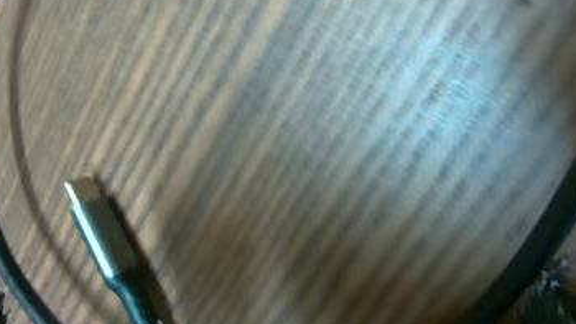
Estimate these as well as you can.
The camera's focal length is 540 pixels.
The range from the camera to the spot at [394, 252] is 11 cm.
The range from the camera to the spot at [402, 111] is 11 cm.
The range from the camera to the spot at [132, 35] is 14 cm.
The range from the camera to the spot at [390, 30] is 11 cm.
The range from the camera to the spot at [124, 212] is 14 cm.
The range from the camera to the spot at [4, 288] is 17 cm.
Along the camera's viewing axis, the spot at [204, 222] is 13 cm out.
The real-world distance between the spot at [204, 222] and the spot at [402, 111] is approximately 6 cm.
